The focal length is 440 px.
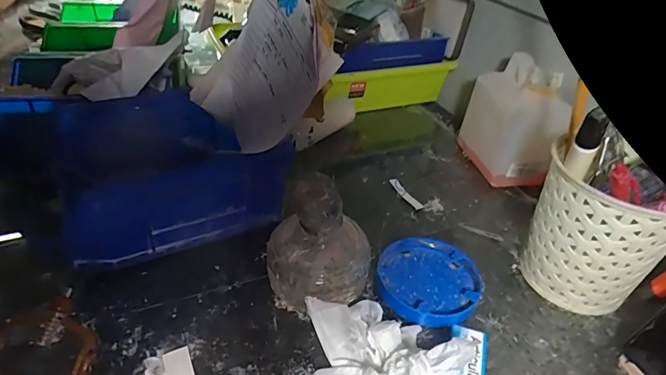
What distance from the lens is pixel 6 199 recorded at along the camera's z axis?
1.293 ft

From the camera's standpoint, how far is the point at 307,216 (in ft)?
0.93

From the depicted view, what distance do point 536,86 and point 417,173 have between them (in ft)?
0.48

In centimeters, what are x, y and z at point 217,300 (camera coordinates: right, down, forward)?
(-8.6, 8.4, 32.7)

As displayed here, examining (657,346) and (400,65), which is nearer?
(657,346)

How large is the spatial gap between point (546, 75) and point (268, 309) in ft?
1.06

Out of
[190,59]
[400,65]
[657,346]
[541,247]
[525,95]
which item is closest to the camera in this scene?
[657,346]

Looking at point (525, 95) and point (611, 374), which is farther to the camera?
point (525, 95)

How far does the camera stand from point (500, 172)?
0.45 meters

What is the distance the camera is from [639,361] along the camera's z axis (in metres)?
0.30

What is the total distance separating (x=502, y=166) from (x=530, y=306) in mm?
156

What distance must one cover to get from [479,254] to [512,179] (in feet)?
0.38

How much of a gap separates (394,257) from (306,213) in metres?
0.12

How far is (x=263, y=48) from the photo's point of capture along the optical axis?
0.33 metres

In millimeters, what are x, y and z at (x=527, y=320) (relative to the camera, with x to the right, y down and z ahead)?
(147, 101, 334)

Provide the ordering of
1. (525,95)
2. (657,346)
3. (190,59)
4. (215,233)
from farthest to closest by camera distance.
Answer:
(190,59) > (525,95) > (215,233) > (657,346)

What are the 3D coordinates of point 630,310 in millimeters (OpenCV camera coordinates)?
(226, 93, 334)

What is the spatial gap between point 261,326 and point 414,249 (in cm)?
14.6

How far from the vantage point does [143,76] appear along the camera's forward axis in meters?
0.38

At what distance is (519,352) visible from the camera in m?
0.31

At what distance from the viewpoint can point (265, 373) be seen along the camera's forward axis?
0.928 feet

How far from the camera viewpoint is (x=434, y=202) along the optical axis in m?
0.43
